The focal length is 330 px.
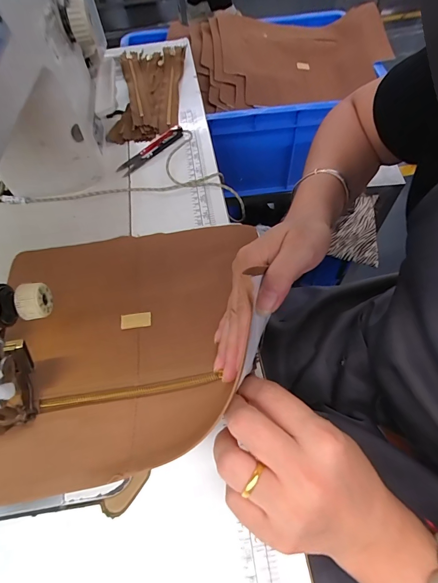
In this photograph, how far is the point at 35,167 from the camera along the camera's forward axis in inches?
13.98

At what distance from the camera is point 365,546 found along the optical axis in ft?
0.65

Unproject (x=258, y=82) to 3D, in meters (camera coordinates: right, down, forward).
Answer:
(0.077, -0.407, 0.635)

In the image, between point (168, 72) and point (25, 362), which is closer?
point (25, 362)

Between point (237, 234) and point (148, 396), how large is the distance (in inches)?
7.40

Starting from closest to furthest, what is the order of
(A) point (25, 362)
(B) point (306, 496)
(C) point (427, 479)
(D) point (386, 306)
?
(B) point (306, 496) < (A) point (25, 362) < (C) point (427, 479) < (D) point (386, 306)

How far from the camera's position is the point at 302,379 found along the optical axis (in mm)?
459

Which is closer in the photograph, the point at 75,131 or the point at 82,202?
the point at 75,131

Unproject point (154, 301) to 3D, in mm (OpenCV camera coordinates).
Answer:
(-63, 10, 317)

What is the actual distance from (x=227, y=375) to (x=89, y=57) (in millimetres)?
421

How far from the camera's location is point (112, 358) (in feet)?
0.95

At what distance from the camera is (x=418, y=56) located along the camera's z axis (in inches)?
12.81

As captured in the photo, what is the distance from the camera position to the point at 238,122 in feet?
1.90

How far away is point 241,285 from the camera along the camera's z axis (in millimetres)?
249

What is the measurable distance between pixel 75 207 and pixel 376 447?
0.42 meters

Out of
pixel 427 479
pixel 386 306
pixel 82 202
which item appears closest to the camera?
pixel 427 479

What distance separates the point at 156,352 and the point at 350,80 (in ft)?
2.44

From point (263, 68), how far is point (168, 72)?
23.9 centimetres

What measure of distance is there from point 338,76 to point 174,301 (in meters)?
0.67

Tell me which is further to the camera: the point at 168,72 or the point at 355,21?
the point at 355,21

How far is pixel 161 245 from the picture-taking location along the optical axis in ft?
1.16

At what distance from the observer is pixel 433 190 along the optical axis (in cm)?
26.8

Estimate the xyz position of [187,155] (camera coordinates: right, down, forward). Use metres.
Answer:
(-0.040, -0.174, 0.417)
